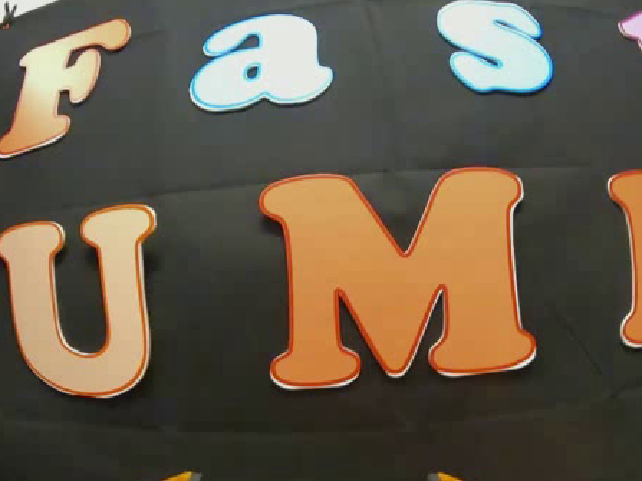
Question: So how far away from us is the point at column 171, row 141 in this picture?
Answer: Around 68 centimeters.

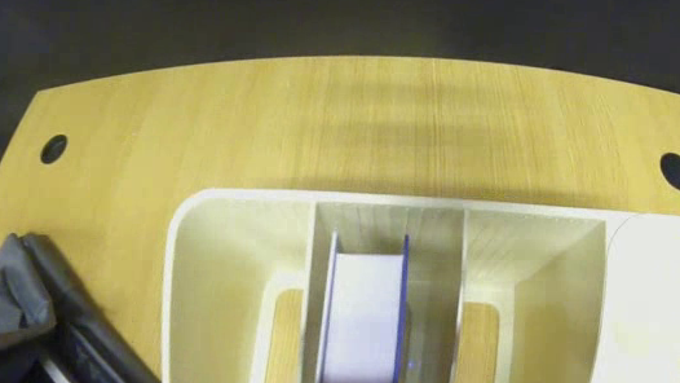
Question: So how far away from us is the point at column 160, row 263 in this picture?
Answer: Around 40 centimeters.

